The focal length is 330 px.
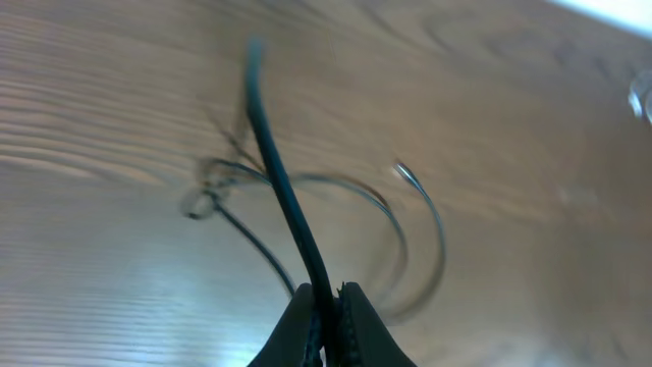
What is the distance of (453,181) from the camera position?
0.444 m

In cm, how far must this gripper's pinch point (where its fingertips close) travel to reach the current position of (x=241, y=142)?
29.1

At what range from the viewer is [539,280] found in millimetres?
486

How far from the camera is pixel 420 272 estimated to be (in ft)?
1.388

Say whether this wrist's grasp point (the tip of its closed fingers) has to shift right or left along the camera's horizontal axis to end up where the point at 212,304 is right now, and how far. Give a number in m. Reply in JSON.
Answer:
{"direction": "left", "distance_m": 0.121}

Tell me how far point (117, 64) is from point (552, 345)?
67.2 centimetres

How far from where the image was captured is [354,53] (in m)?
0.405

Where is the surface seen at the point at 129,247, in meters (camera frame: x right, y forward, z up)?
(-0.195, 0.323, -0.062)

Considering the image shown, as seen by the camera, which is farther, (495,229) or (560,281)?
(560,281)

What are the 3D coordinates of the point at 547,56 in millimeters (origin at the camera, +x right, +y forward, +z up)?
(338, 506, 197)

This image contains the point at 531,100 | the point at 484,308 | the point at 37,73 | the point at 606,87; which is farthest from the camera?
the point at 606,87

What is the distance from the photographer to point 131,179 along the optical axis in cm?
32.5

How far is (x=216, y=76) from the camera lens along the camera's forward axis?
0.354 metres

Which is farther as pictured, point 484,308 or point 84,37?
point 484,308

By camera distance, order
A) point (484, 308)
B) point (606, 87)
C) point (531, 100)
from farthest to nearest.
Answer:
1. point (606, 87)
2. point (531, 100)
3. point (484, 308)

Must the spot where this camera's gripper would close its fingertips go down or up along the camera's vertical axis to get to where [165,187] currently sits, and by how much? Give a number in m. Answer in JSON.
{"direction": "up", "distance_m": 0.031}

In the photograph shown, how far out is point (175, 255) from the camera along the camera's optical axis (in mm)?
335

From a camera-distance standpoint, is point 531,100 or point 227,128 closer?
point 227,128

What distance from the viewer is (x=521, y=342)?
1.545 feet

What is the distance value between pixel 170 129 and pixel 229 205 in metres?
0.098

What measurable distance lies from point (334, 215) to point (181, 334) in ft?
0.666

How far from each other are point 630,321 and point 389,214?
48.1 cm

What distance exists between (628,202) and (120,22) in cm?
77.1

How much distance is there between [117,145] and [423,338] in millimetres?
416

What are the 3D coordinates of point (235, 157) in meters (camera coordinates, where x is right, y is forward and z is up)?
(-0.100, 0.357, 0.029)

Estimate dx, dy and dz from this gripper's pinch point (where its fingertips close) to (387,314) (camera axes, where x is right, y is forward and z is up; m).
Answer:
(0.074, 0.312, -0.127)

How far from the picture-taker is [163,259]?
332 millimetres
